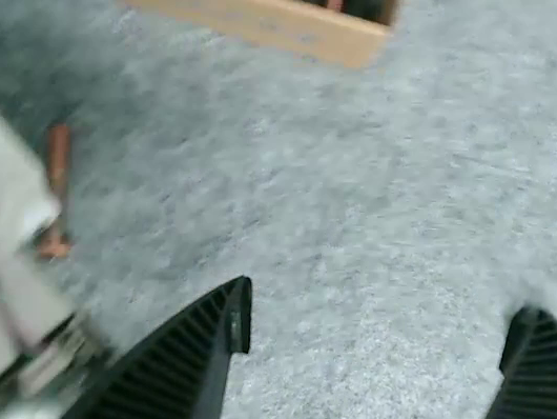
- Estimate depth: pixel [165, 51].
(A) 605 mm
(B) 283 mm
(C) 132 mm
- B
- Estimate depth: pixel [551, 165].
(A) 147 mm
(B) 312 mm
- B
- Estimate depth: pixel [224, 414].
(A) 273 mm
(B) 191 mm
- A
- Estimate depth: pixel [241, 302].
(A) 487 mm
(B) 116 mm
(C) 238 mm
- B
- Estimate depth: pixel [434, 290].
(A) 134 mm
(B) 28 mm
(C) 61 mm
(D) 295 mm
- D
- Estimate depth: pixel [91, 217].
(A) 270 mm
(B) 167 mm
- A
